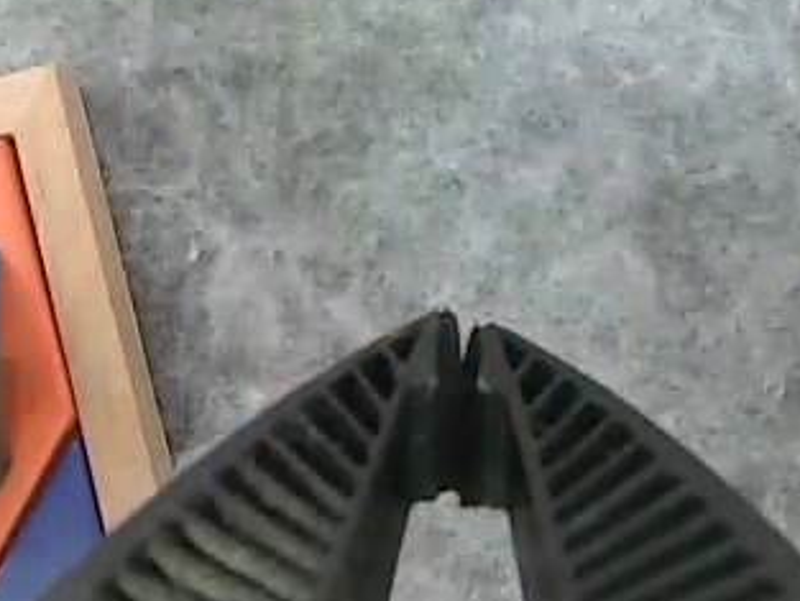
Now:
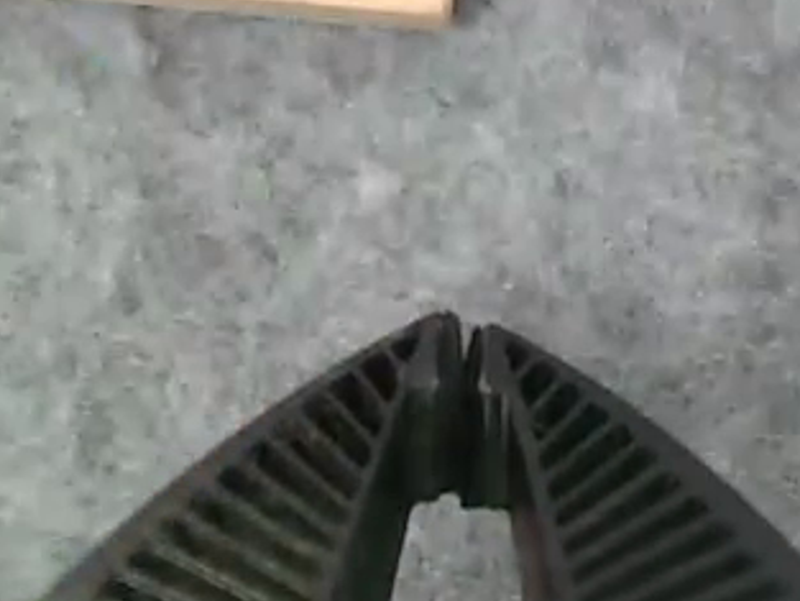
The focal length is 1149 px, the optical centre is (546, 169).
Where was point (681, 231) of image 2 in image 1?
out of view
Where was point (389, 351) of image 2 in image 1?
on the gripper
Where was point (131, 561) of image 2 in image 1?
on the gripper
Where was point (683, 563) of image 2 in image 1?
on the gripper
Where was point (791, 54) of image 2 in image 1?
out of view
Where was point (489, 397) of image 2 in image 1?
on the gripper
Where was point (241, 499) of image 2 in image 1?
on the gripper
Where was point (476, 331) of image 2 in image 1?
on the gripper
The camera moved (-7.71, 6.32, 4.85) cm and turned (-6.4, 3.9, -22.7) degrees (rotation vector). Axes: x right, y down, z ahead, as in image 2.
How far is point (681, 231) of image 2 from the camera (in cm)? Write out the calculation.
Same point in image 1: out of view, so can't triangulate
Depth ≈ 13.7 cm
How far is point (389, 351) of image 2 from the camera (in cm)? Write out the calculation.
Same point in image 1: it moves with the camera, so can't triangulate
Depth ≈ 12.5 cm
